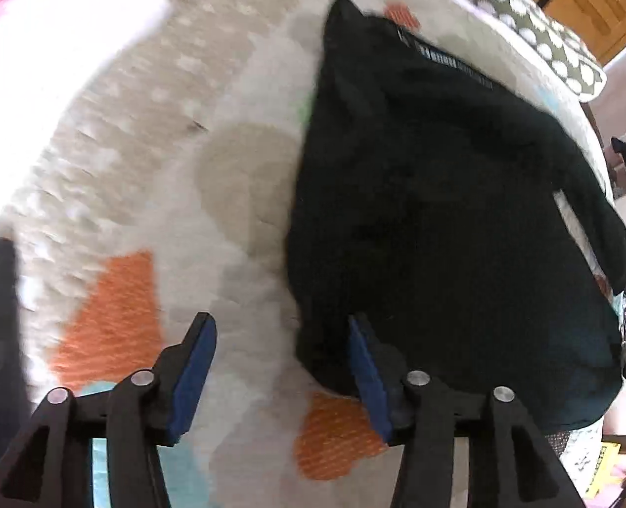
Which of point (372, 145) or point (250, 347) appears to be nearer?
point (250, 347)

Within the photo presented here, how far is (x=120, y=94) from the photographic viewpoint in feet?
0.45

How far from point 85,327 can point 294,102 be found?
0.18 meters

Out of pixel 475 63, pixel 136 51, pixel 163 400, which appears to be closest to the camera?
pixel 163 400

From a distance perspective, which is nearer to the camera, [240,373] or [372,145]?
[240,373]

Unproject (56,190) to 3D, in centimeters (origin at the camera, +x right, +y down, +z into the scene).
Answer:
(-13.6, -3.3, 11.7)

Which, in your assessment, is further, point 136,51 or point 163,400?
point 136,51

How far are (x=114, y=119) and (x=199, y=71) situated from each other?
0.06 metres

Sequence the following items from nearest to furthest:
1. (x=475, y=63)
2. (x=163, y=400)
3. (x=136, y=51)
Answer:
1. (x=163, y=400)
2. (x=136, y=51)
3. (x=475, y=63)

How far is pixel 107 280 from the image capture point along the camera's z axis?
12.1cm

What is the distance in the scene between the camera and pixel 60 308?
0.11 metres

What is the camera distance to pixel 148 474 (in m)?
0.04

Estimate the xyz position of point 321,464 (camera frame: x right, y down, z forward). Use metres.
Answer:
(0.008, 0.113, 0.135)

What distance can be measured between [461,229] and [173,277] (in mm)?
162

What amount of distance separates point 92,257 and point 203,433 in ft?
0.33

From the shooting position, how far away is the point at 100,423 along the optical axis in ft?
0.19

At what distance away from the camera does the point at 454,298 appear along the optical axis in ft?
0.52

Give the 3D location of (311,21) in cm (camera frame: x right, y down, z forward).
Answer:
(0.4, -19.2, 20.0)

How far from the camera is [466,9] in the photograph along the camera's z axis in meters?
0.33

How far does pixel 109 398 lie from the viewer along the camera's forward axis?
6.6 centimetres

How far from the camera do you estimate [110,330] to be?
0.12 meters

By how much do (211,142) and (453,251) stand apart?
15.0 cm
